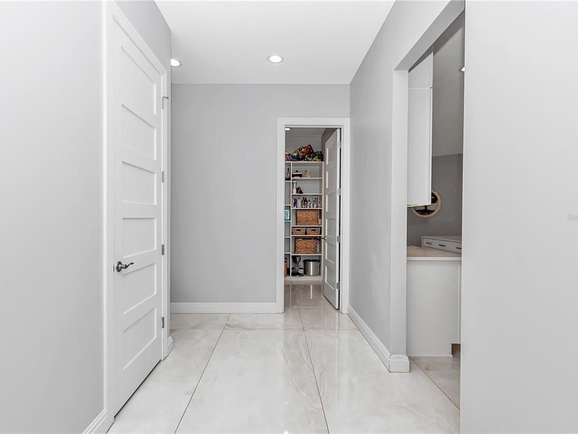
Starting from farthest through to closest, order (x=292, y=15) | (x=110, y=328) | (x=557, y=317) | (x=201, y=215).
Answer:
(x=201, y=215) → (x=292, y=15) → (x=110, y=328) → (x=557, y=317)

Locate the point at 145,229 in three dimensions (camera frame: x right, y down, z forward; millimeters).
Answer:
(-956, 83, 2452)

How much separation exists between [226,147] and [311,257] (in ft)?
10.4

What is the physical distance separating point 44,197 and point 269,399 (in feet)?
5.47

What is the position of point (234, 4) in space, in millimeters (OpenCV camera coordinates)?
(-392, -1531, 2669)

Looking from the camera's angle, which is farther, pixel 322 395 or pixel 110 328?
pixel 322 395

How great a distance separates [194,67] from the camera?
382 centimetres

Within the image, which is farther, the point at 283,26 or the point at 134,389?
the point at 283,26

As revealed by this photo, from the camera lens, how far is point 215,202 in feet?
14.0

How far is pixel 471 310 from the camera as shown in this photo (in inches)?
65.3

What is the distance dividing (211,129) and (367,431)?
3.41m

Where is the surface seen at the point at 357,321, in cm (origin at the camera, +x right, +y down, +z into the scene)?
(69, 105, 375)

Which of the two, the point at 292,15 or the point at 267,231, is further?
the point at 267,231

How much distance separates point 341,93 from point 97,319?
11.6 ft

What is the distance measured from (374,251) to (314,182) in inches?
142

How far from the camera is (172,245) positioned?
424cm

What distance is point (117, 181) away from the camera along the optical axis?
6.48 feet

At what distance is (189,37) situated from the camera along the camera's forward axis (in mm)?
3162

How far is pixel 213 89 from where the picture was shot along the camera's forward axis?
4.27 metres

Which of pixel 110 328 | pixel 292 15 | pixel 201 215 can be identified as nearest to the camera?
pixel 110 328

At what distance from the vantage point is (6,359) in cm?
119

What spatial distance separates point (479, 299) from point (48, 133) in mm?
1861

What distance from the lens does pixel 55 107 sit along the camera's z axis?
56.8 inches
